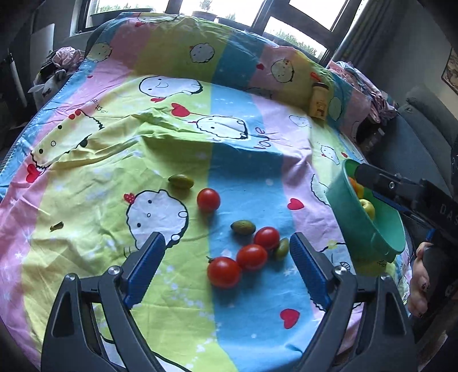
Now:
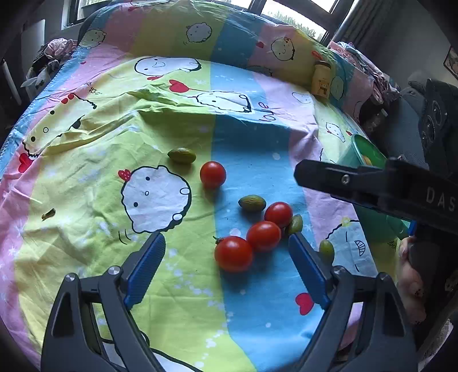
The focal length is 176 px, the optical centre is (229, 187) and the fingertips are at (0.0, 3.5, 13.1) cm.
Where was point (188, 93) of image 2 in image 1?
[188, 118]
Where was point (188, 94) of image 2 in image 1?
[189, 118]
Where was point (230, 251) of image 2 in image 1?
[220, 270]
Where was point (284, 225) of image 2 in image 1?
[272, 247]
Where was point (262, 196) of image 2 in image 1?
[253, 221]
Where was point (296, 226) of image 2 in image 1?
[282, 248]
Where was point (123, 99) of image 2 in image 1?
[128, 121]
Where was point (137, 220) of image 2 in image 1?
[140, 239]
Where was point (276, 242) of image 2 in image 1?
[262, 263]
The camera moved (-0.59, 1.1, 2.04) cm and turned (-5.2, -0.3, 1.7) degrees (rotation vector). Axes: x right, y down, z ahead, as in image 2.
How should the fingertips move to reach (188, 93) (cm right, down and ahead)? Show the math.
Match in image 1: (188, 118)
Lens distortion: too large to triangulate
Depth by eye ≈ 27.2 cm
Right of the camera ≈ -7.3 cm
Down from the camera ≈ -16.5 cm
Offset = (right, down, depth) − fingertips = (-7.3, -16.5, 27.2) − (0.0, 3.5, 13.1) = (-7.3, -20.0, 14.1) cm
Between the fingers? no
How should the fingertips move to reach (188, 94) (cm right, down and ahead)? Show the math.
Match in image 1: (189, 118)
Lens distortion: too large to triangulate
Depth by eye ≈ 27.1 cm
Right of the camera ≈ -7.2 cm
Down from the camera ≈ -16.3 cm
Offset = (right, down, depth) − fingertips = (-7.2, -16.3, 27.1) − (0.0, 3.5, 13.1) = (-7.2, -19.8, 14.0) cm
Between the fingers? no
